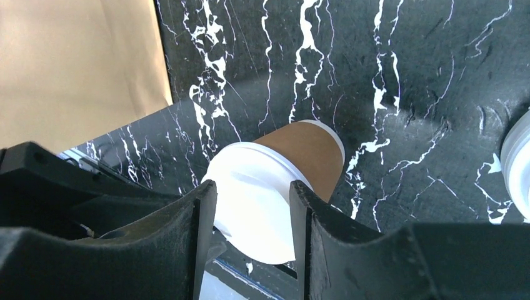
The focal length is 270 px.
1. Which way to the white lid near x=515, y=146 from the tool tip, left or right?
Pretty sure it's right.
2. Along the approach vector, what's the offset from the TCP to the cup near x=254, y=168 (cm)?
Still 1.3 centimetres.
